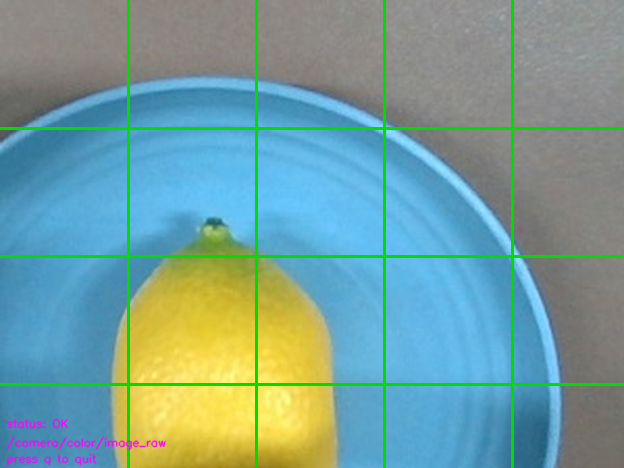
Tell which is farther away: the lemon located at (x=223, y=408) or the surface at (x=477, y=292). The surface at (x=477, y=292).
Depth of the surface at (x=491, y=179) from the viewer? 24.4 centimeters.
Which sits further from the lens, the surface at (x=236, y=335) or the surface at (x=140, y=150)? The surface at (x=140, y=150).
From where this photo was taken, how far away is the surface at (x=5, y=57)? 23.4 centimeters.
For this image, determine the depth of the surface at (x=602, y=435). 25.9 centimeters.
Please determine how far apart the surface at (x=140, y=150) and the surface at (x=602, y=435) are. 16.8 centimeters.
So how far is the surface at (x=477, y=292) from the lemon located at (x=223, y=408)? 8.5 centimeters.
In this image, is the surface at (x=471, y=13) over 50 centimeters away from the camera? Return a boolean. False
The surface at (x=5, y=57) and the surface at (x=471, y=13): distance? 13.5 centimeters.
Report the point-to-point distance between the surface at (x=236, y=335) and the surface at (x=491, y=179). 9.6 centimeters.
